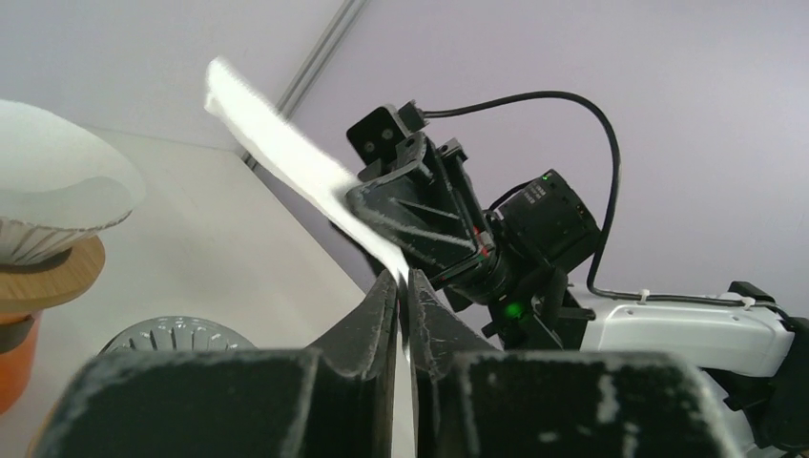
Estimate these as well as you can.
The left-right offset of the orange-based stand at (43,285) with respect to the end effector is 8.5 inches left.
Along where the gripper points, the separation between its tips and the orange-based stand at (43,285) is 1.9 inches.
